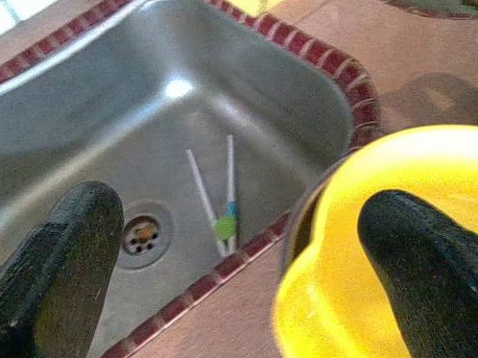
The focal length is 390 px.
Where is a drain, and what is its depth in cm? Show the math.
Location: (149, 224)
Edges: (142, 267), (151, 200)
Size in pixels = sqrt((151 - 142)**2 + (267 - 200)**2) = 68 px
Actual size ~ 8.0 cm
Depth = focal length * actual size / size in pixels = 390 * 8.0 / 68 = 45.9 cm
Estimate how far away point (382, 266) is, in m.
0.092
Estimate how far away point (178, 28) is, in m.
0.443
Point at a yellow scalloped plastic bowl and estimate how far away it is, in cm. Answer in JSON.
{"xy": [337, 334], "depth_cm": 13.4}
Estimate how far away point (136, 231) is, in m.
0.449
